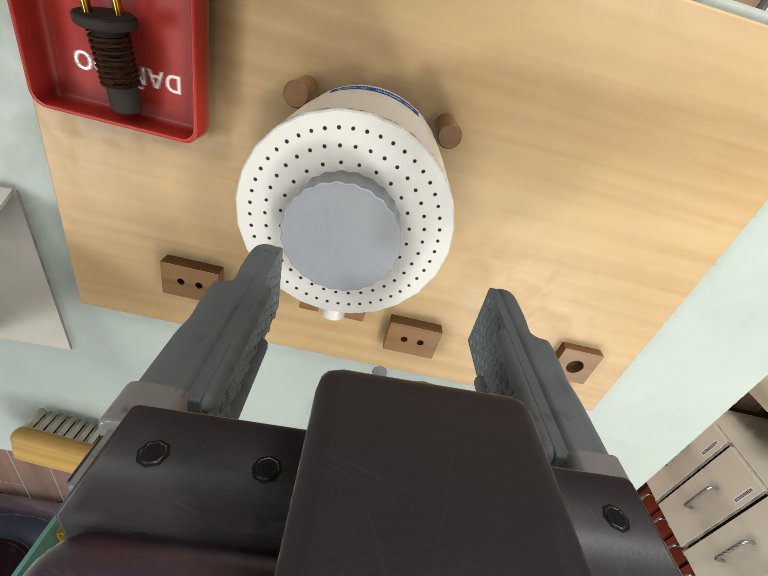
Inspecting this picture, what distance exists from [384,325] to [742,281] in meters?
0.33

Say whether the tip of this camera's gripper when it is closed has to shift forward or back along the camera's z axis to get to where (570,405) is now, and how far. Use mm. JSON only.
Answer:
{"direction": "back", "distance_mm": 53}

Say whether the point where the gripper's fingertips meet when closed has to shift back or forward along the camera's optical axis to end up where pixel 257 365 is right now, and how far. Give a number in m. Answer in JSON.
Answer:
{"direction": "back", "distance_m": 0.032}

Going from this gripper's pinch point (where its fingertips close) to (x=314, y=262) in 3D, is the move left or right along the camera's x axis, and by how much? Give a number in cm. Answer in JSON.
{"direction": "left", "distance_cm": 3.4}

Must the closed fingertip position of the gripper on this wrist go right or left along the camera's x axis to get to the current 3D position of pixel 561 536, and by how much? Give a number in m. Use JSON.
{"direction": "right", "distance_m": 0.020}

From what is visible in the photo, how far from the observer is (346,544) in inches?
1.43

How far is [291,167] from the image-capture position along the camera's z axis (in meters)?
0.19

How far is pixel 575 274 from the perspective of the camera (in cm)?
34.3

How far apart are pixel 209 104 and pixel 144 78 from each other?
1.69 inches

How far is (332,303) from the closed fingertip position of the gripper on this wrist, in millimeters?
80

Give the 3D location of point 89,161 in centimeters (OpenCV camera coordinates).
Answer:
(-23.1, -9.9, 30.8)

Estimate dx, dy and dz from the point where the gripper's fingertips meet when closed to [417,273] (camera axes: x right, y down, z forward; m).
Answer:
(0.020, -0.012, 0.060)

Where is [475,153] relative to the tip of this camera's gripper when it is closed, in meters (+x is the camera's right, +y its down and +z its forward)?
(0.069, -0.103, 0.132)

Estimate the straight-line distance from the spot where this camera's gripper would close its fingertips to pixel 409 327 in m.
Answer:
0.21

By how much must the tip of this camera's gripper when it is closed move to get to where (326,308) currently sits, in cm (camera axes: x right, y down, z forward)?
(-3.3, 0.9, 7.6)

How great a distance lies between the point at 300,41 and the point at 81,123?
178 millimetres

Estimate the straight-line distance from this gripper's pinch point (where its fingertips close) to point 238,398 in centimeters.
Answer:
6.7

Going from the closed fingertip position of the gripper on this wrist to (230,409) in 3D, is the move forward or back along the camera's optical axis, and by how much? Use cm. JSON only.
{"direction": "back", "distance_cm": 4.9}

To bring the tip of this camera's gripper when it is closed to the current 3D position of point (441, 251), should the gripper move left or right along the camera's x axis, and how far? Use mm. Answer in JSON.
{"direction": "right", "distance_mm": 32}

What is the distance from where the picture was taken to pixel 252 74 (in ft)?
0.88
